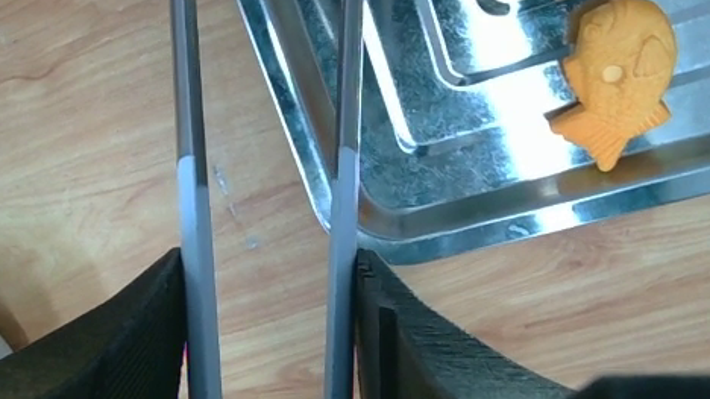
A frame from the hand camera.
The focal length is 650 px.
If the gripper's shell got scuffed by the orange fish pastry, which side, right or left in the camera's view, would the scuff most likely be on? right
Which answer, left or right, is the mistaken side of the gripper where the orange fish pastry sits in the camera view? left
